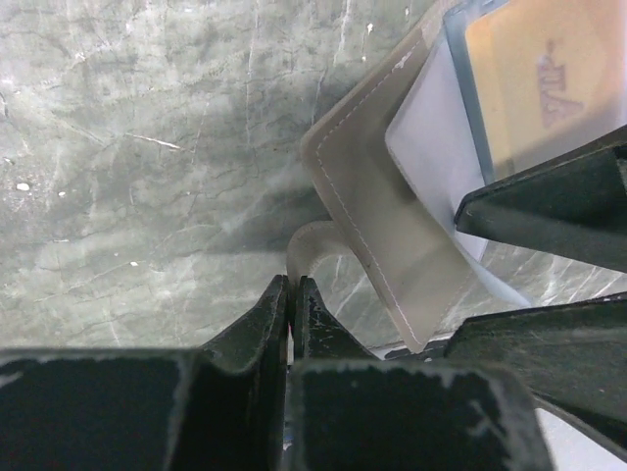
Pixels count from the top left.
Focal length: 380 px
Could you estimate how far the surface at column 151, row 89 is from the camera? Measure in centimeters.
11.9

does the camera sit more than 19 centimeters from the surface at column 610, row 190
no

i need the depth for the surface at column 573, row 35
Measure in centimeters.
13.5

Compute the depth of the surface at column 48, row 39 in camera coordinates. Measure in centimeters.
10.5

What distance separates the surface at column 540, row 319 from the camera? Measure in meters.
0.081

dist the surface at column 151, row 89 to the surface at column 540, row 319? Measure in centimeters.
12.3

